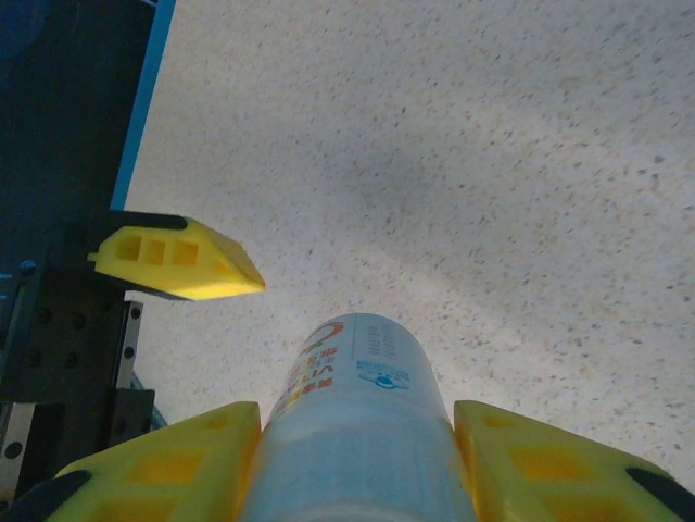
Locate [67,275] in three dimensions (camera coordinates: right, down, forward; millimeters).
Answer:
(-116, 4, 174)

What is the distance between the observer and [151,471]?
72 millimetres

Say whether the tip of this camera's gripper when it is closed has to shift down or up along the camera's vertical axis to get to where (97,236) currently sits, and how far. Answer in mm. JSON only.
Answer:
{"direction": "up", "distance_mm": 46}

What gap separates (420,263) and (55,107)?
1.917 feet

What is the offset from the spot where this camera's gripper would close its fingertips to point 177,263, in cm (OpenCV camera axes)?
(-6.8, -3.5, 7.2)

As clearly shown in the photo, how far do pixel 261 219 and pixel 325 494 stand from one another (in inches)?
15.09

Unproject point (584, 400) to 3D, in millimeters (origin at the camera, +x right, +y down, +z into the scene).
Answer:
(132, 76, 236)

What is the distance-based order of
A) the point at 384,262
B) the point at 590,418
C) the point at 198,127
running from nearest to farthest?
the point at 590,418, the point at 384,262, the point at 198,127

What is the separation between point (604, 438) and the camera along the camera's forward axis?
22.9 centimetres

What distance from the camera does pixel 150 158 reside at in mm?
589

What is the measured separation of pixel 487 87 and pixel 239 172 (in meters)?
0.272

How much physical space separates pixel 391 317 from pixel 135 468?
0.261 m

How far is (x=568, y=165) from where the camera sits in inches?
9.73

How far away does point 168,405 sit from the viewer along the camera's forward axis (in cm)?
52.8

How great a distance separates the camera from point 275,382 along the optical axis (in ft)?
1.317

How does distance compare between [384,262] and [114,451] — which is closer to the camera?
[114,451]

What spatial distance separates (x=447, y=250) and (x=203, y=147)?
343 mm

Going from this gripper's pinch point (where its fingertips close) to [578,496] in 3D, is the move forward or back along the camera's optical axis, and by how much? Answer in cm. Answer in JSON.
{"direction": "back", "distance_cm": 3.5}

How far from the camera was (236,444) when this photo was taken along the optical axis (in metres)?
0.076

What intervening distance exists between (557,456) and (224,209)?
0.445 meters

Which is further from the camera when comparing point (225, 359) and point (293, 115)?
point (225, 359)

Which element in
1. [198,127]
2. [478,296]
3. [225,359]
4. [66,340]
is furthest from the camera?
[198,127]

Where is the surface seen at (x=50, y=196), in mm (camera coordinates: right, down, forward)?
(-449, -104, 632)

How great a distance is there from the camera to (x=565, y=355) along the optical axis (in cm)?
24.4

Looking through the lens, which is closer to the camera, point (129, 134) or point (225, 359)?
point (225, 359)

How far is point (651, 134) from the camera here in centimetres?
22.2

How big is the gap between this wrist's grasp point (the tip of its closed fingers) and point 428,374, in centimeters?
2.3
